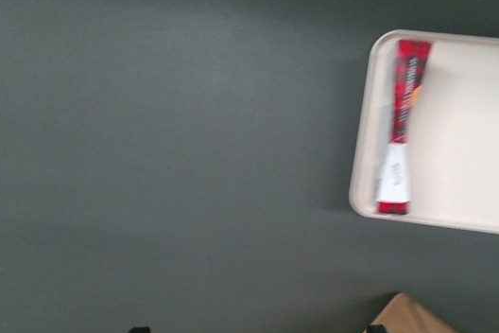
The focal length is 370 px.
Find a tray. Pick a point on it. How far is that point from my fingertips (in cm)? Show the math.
Where the fingertips would meet: at (256, 329), depth ≈ 16.3 cm
Tray: at (495, 126), depth ≈ 52.5 cm
Forward = object depth − fingertip depth = 52.5 − 16.3 = 36.2 cm
Right of the fingertips ≈ 31.8 cm
Down from the fingertips ≈ -17.6 cm
Distance = √(forward² + right² + down²) = √(36.2² + 31.8² + (-17.6)²) = 51.3 cm
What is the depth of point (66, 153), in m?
0.61
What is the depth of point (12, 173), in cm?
62.4
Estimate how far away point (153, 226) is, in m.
0.62
